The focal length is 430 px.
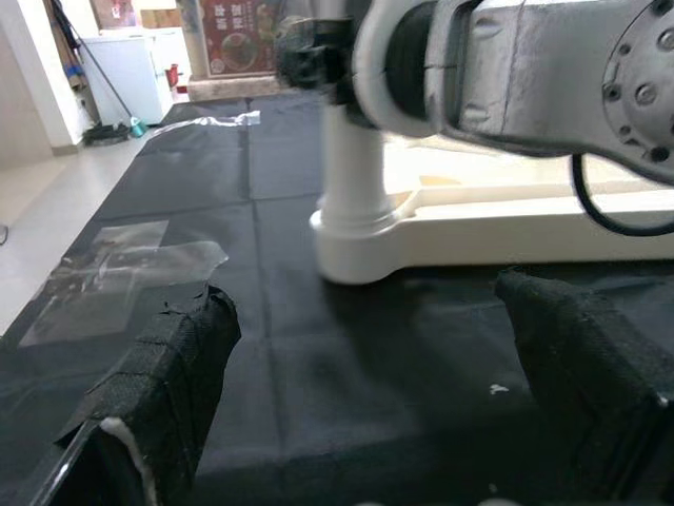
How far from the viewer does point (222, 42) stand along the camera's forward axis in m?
1.170

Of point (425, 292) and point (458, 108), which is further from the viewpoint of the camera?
point (425, 292)

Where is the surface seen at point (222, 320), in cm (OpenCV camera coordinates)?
(-2.6, 1.5, 9.4)

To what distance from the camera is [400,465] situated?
7.13 inches

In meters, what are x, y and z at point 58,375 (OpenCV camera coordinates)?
(-0.151, 0.066, 0.228)

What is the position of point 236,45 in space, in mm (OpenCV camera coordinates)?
(-287, -575, 1179)

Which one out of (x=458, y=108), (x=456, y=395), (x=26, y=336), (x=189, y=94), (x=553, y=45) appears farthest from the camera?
(x=189, y=94)

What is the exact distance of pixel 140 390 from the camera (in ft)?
0.207

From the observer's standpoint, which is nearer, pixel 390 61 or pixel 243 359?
pixel 390 61

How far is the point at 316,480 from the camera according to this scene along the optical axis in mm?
177

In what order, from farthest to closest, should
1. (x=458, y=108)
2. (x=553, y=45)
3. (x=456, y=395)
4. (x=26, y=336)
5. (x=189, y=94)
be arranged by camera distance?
(x=189, y=94), (x=26, y=336), (x=456, y=395), (x=458, y=108), (x=553, y=45)

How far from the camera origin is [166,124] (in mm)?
722

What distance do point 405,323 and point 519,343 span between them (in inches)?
6.09

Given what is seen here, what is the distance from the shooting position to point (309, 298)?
10.93 inches

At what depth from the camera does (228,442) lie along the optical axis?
18.7cm

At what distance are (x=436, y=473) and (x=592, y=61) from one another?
0.163 metres

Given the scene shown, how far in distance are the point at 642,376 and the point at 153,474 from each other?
7.4 centimetres

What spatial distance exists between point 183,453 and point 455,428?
14.7 centimetres

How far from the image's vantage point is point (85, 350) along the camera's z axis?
0.801 feet

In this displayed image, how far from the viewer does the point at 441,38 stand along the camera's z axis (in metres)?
0.149

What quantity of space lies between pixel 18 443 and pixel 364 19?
242 millimetres

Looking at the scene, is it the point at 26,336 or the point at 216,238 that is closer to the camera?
the point at 26,336

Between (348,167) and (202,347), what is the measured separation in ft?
0.603
